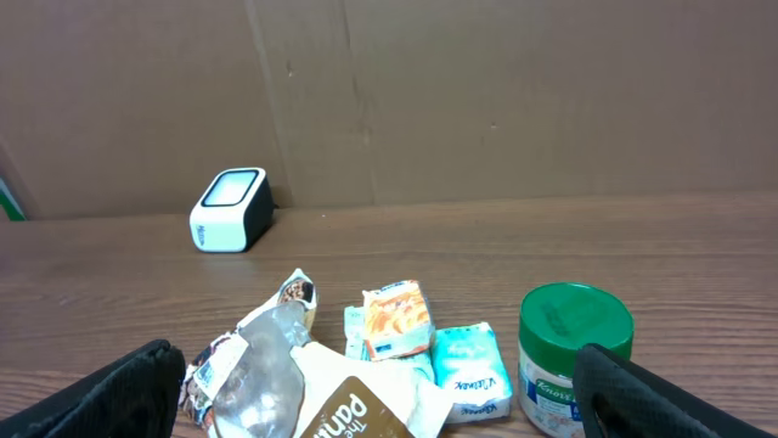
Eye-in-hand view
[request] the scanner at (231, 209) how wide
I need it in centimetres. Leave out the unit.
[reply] 11.8
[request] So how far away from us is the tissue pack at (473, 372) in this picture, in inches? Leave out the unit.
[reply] 11.1
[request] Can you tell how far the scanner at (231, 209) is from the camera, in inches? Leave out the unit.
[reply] 22.0
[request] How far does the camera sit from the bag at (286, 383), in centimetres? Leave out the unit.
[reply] 26.5
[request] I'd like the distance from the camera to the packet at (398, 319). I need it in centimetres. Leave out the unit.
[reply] 30.6
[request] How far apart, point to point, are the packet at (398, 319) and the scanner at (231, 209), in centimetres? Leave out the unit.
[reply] 35.2
